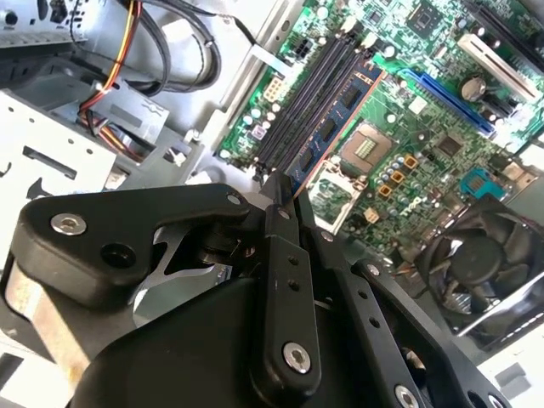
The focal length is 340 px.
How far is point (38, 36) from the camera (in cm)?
23.3
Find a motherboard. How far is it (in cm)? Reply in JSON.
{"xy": [403, 110], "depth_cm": 30.7}
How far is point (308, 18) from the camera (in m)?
0.273
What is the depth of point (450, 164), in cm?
33.2
